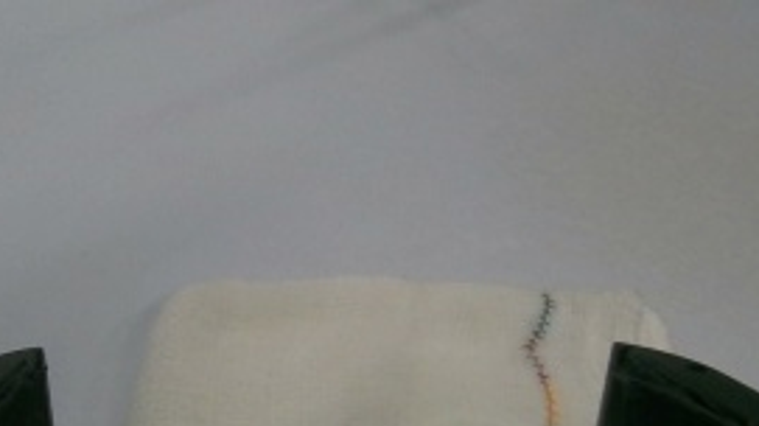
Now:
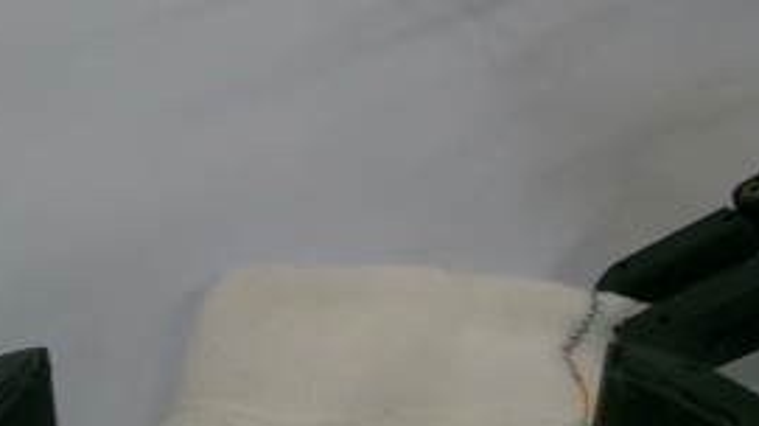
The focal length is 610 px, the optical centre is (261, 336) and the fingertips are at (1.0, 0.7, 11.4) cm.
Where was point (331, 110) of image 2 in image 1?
[294, 113]
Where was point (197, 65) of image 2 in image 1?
[160, 66]
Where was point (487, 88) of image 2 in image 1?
[451, 89]
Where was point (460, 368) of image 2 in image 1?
[423, 381]
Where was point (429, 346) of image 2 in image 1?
[391, 359]
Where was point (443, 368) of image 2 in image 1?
[406, 382]
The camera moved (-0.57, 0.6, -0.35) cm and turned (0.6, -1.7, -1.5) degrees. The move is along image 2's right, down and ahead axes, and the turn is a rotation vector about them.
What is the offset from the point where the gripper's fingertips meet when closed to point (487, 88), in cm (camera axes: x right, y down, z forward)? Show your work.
Same point in image 1: (451, 89)
Lens distortion: small
With the camera's turn undone = (451, 89) rotated by (-0.6, 1.7, 1.5) degrees = (477, 99)
Shift in y = 99 − 88 = 11 px
Pixels from centre = 99 − 336 = -237 px
Depth = (focal length × move down − pixels from centre × move ahead) ÷ shift = (610 × 0.6 − (-237) × (-0.35)) ÷ 11 = (366 − 82.95) ÷ 11 = 283.05 ÷ 11 = 25.7 cm
Right of the camera = (x − centre x) × depth ÷ focal length = (487 − 261) × 25.7 ÷ 610 = 9.5 cm
Down from the camera = (y − centre y) × depth ÷ focal length = (88 − 336) × 25.7 ÷ 610 = -10.4 cm
Offset = (right, down, depth) − fingertips = (9.5, -10.4, 25.7) − (1.0, 0.7, 11.4) = (8.5, -11.1, 14.3) cm
Would the fingertips close on that exact spot? no
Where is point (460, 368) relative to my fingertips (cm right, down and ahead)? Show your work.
Same point in image 1: (423, 381)
Lens distortion: small
With the camera's turn undone = (423, 381) rotated by (-0.6, 1.7, 1.5) degrees = (441, 392)
Shift in y = 392 − 368 = 24 px
Pixels from centre = 392 − 336 = 56 px
Depth = (focal length × move down − pixels from centre × move ahead) ÷ shift = (610 × 0.6 − 56 × (-0.35)) ÷ 24 = (366 − (-19.6)) ÷ 24 = 385.6 ÷ 24 = 16.1 cm
Right of the camera = (x − centre x) × depth ÷ focal length = (460 − 261) × 16.1 ÷ 610 = 5.3 cm
Down from the camera = (y − centre y) × depth ÷ focal length = (368 − 336) × 16.1 ÷ 610 = 0.8 cm
Offset = (right, down, depth) − fingertips = (5.3, 0.8, 16.1) − (1.0, 0.7, 11.4) = (4.3, 0.1, 4.7) cm
Would the fingertips close on that exact spot? no
